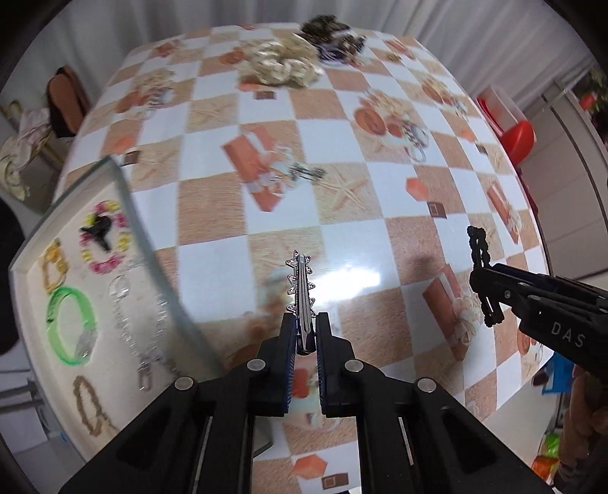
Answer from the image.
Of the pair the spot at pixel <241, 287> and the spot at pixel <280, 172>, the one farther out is the spot at pixel <280, 172>.
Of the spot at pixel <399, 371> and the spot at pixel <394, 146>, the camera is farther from the spot at pixel <394, 146>.
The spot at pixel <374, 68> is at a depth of 30 centimetres.
